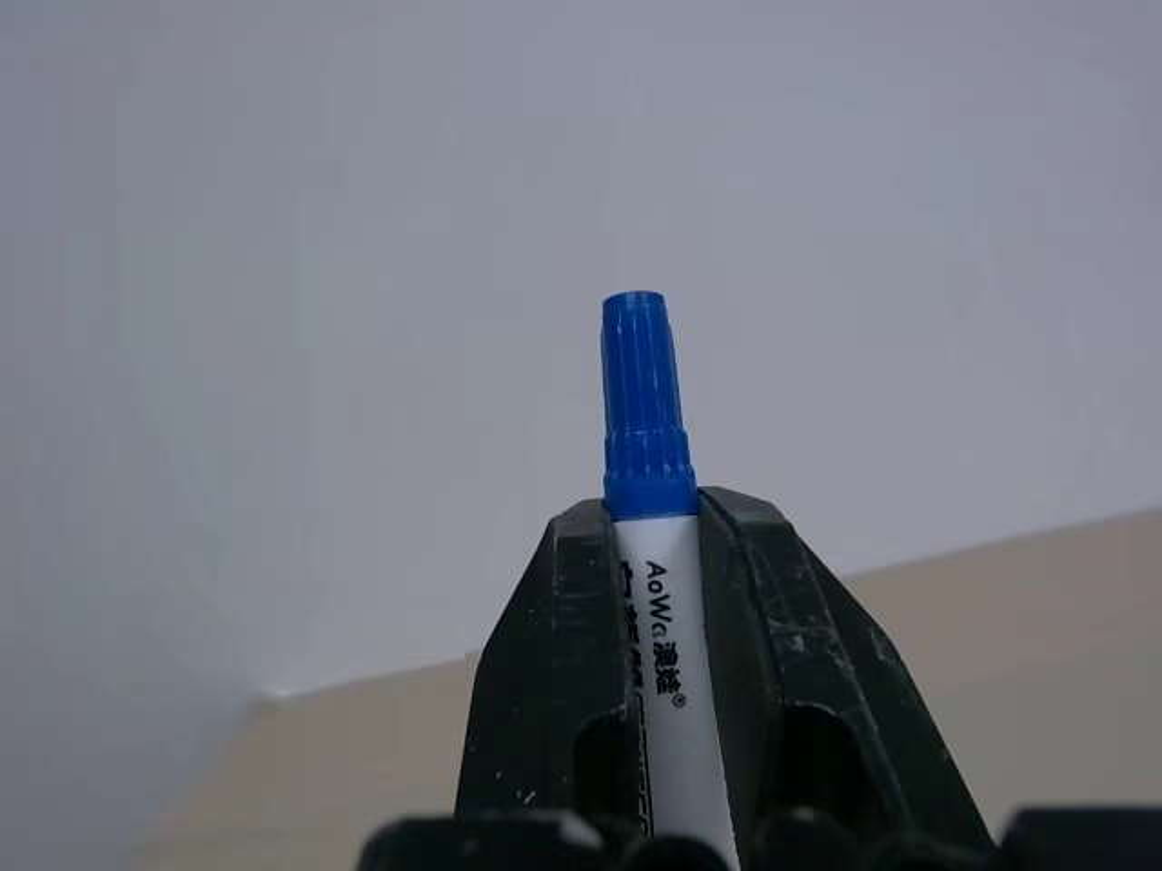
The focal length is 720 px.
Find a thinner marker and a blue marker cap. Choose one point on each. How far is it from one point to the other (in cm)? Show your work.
Thinner marker: pixel (650, 490), depth ≈ 9.5 cm
Blue marker cap: pixel (647, 445), depth ≈ 9.7 cm
Offset across the image ≈ 0.6 cm
Depth offset = 9.7 - 9.5 = 0.2 cm
Straight-line distance = √(offset across the image² + depth offset²) = √(0.6² + 0.2²) = 0.6 cm
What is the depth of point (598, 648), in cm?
6.4
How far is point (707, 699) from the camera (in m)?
0.087
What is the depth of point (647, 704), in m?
0.087
